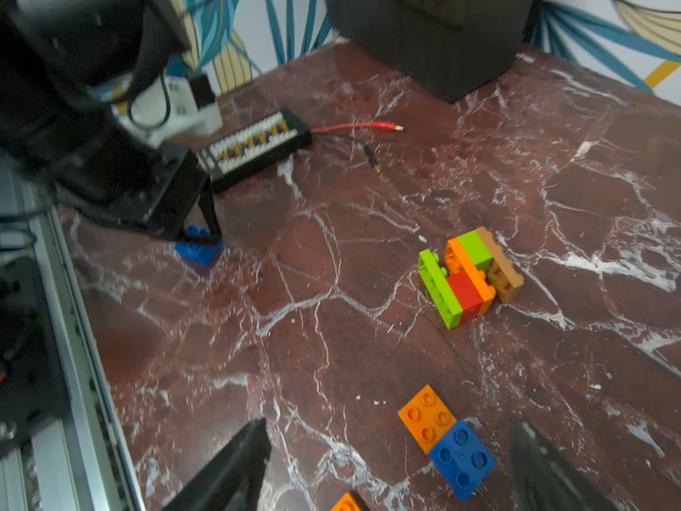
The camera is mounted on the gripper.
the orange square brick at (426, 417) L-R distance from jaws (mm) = right: 30
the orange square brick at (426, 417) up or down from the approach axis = down
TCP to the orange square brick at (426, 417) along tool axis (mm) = 92
